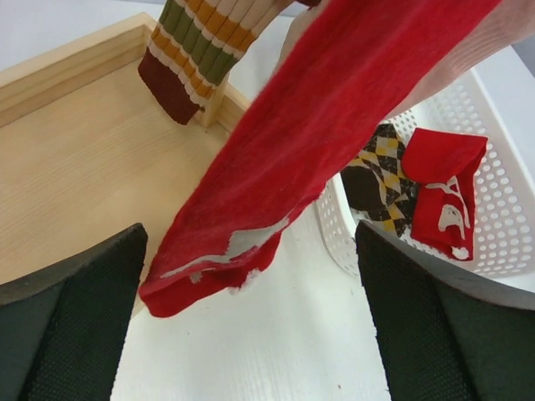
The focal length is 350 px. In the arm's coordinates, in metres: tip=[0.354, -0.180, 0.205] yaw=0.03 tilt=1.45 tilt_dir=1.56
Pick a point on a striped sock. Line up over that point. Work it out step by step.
Striped sock: pixel (202, 31)
Spot straight below the gripper: (193, 320)
Gap right in the picture ≈ -0.027 m (measured parallel to the ground, though from here the point appears right of the landing spot)
Gap up in the picture ≈ 0.171 m
Picture right, in the arm's axes = (cos(yaw), sin(yaw)) = (cos(0.03), sin(0.03)) = (1.000, 0.030)
Picture up, in the arm's axes = (-sin(yaw), cos(yaw)) = (-0.030, 1.000)
Move = gap right * picture right + gap up * picture up = -0.027 * (1.000, 0.030) + 0.171 * (-0.030, 1.000) = (-0.032, 0.170) m
Target = tip + move = (0.354, -0.180) + (-0.032, 0.170) = (0.322, -0.010) m
Length of the move = sqrt((-0.032)^2 + 0.170^2) = 0.173 m
Lined up before the move (within 0.02 m)? 0.173 >= 0.02, so no
